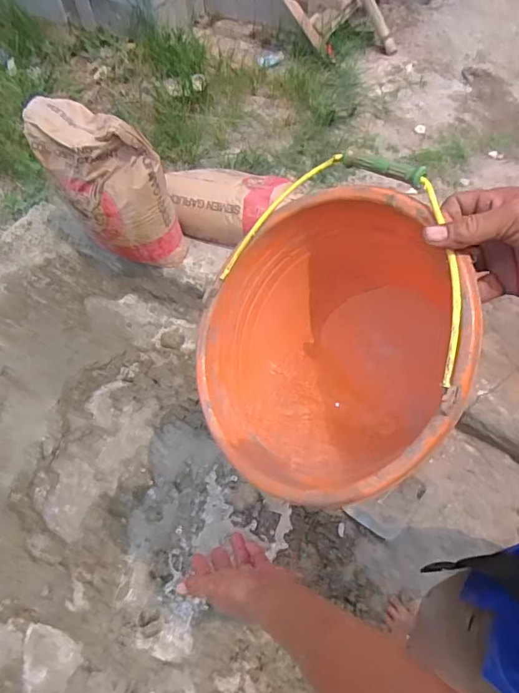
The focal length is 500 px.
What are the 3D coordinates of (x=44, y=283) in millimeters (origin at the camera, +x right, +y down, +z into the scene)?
(-701, -207, 1616)

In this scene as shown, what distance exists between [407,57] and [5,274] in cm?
190.6

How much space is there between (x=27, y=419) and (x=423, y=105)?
195.1 centimetres

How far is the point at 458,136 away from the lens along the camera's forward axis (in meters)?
2.055

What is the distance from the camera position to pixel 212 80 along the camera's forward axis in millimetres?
2054

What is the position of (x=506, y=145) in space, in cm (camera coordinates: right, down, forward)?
(100.6, -82.1, 202.1)

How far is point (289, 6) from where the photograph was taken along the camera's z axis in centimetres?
203.3

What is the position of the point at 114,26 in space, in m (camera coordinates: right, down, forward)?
(-0.615, -1.355, 2.101)

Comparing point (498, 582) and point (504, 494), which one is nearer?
point (498, 582)

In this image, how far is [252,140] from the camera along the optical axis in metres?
1.954

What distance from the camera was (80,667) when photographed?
1.175 m

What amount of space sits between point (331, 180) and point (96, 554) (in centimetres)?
148.3

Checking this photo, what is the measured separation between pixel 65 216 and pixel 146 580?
1.177m

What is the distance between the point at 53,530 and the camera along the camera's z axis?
1306 mm

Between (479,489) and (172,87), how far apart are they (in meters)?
1.844

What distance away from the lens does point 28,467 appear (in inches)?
50.83

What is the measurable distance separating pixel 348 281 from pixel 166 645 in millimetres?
975

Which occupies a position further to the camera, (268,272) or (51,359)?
(51,359)

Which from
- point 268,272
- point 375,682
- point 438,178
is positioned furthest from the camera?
point 438,178

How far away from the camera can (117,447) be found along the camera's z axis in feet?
4.537

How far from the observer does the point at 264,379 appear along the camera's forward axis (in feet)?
1.896

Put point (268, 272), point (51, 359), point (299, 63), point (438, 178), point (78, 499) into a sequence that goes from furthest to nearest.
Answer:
point (299, 63)
point (438, 178)
point (51, 359)
point (78, 499)
point (268, 272)

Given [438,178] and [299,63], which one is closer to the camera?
[438,178]
